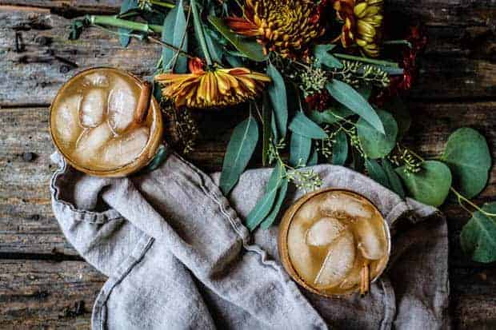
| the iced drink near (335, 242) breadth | 0.08 m |
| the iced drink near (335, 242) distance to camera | 0.75 m |
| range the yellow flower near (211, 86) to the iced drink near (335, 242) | 0.16 m |
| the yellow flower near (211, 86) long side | 0.08 m |
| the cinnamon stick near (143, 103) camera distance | 0.73 m |
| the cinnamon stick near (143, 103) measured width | 0.01 m |
